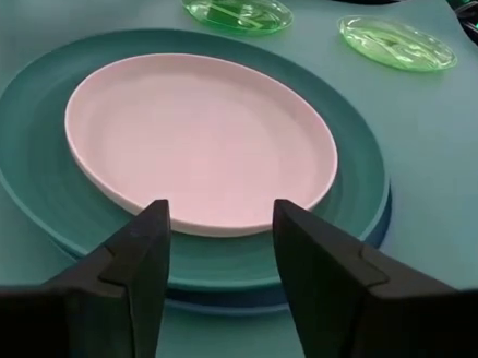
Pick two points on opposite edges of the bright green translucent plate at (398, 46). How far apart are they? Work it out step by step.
True size ≈ 15.7 cm
Edge pixels: (338, 25), (454, 64)
Apparent size = √((454 - 338)² + (64 - 25)²) = 122 px
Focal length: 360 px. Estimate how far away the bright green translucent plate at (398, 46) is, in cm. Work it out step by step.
Depth = focal length · true size / apparent size = 360 · 15.7 / 122 = 46.3 cm
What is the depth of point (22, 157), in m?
0.206
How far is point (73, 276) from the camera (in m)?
0.061
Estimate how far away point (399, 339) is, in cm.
5.4
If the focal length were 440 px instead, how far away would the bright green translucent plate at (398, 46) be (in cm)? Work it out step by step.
Depth = focal length · true size / apparent size = 440 · 15.7 / 122 = 56.6 cm
